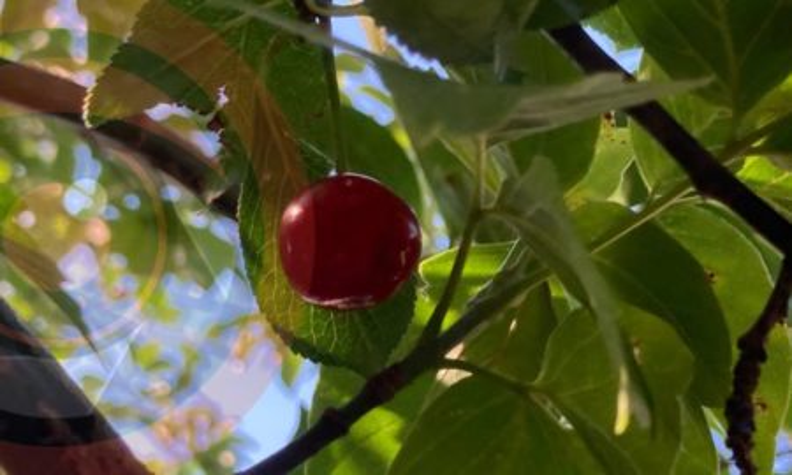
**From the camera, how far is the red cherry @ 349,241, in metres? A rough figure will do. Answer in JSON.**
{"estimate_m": 0.34}

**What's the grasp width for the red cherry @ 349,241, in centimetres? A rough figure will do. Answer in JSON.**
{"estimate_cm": 2}

